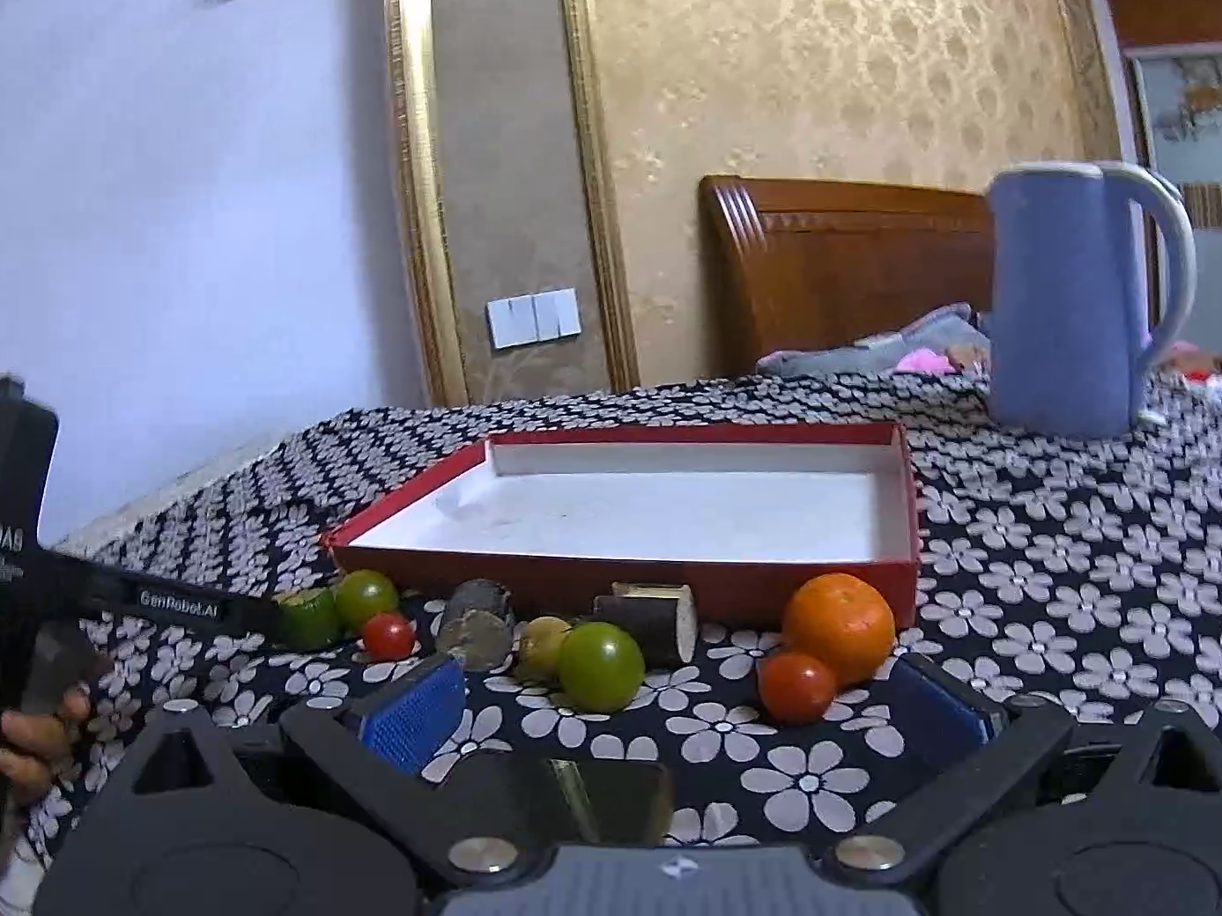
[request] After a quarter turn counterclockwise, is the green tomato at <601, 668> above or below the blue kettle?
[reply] below
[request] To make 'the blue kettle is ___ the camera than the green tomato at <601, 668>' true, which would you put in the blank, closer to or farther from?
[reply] farther from
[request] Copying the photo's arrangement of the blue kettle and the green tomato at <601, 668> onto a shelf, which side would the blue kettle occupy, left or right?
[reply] right
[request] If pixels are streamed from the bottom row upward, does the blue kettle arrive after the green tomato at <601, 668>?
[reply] yes
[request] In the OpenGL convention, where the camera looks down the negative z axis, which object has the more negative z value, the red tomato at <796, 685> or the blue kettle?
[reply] the blue kettle
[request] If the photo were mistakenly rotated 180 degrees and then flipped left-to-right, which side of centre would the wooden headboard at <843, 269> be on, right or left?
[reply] right
